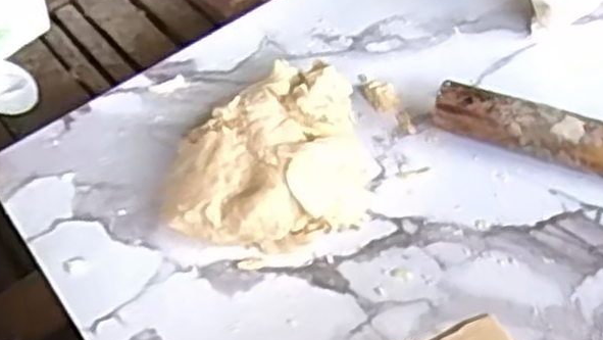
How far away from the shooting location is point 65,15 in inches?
50.01

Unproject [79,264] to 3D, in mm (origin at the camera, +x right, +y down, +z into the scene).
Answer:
(-149, 64, 552)

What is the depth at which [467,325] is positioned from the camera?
0.488 meters

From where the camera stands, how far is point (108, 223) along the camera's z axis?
570 millimetres

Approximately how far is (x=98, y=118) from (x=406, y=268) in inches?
10.60

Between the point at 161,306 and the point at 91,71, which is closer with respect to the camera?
the point at 161,306

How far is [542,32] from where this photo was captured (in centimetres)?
62.0

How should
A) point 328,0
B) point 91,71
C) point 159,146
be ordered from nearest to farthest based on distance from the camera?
point 159,146, point 328,0, point 91,71

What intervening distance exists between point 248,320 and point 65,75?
79.3 centimetres

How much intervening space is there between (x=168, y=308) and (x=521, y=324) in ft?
0.739

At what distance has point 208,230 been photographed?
0.522 metres

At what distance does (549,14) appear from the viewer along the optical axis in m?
0.593

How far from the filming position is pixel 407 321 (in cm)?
49.7

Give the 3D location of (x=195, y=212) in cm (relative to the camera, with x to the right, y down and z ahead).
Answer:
(-6.8, 2.8, 52.3)

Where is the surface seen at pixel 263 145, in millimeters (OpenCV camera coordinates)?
(-23, -15, 512)

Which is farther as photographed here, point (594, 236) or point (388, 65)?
point (388, 65)

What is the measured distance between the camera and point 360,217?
0.542 m

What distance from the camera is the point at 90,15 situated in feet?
4.194

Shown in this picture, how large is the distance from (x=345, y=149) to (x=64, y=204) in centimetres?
21.2

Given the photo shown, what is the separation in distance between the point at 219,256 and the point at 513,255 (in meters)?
0.195

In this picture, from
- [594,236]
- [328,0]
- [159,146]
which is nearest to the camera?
[594,236]

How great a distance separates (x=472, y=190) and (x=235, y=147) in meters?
0.165

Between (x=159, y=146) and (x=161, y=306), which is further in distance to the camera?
(x=159, y=146)
